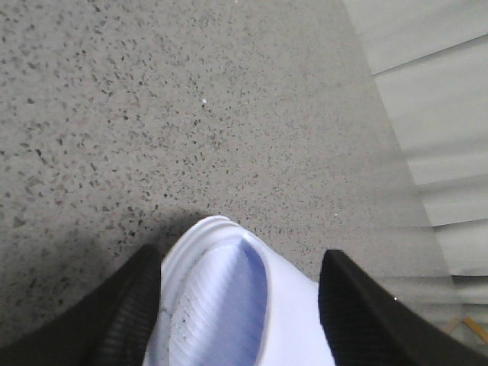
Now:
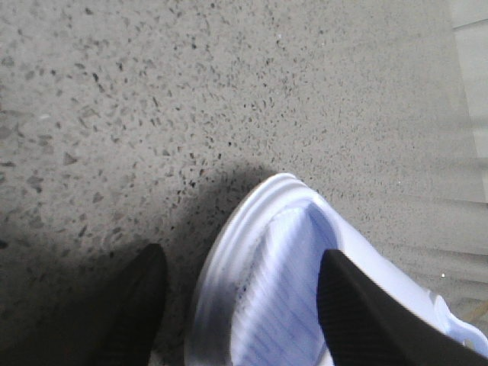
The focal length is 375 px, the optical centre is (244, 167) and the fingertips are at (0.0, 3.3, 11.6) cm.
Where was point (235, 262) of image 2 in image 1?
[168, 295]
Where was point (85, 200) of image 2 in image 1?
[33, 256]
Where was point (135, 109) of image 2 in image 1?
[75, 175]
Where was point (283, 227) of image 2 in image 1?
[217, 262]
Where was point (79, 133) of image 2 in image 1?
[26, 200]
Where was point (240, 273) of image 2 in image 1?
[173, 303]
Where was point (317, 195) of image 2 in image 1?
[247, 232]
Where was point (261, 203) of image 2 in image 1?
[191, 243]
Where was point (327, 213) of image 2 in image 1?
[257, 247]
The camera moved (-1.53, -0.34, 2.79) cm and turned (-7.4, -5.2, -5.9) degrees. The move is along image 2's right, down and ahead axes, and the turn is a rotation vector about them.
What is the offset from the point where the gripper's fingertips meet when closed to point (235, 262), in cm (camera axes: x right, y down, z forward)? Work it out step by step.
Match in image 1: (168, 295)
Lens distortion: small
Corrected for the turn = (168, 295) rotated by (7.4, 5.2, 5.9) degrees = (195, 235)
Parallax in x = 195 − 235 = -40 px
Pixels from centre = 195 − 244 = -49 px
Depth = (focal length × move right − pixels from centre × move ahead) / parallax = (375 × (-1.53) − (-49) × 2.79) / (-40) = (-573.75 − (-136.71)) / (-40) = -437.04 / (-40) = 10.9 cm
Right of the camera = (x − centre x) × depth / focal length = (235 − 244) × 10.9 / 375 = -0.3 cm
Down from the camera = (y − centre y) × depth / focal length = (262 − 167) × 10.9 / 375 = 2.8 cm
Offset = (right, down, depth) − fingertips = (-0.3, 2.8, 10.9) − (0.0, 3.3, 11.6) = (-0.3, -0.5, -0.7) cm
Between the fingers? yes
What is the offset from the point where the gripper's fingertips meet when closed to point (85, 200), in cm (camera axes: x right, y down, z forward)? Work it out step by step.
Match in image 1: (33, 256)
Lens distortion: small
Corrected for the turn = (33, 256) rotated by (7.4, 5.2, 5.9) degrees = (74, 184)
Parallax in y = 184 − 200 = -16 px
Pixels from centre = 184 − 167 = 17 px
Depth = (focal length × move down − pixels from centre × move ahead) / parallax = (375 × (-0.34) − 17 × 2.79) / (-16) = (-127.5 − 47.43) / (-16) = -174.93 / (-16) = 10.9 cm
Right of the camera = (x − centre x) × depth / focal length = (85 − 244) × 10.9 / 375 = -4.6 cm
Down from the camera = (y − centre y) × depth / focal length = (200 − 167) × 10.9 / 375 = 1.0 cm
Offset = (right, down, depth) − fingertips = (-4.6, 1.0, 10.9) − (0.0, 3.3, 11.6) = (-4.6, -2.3, -0.7) cm
Between the fingers? no
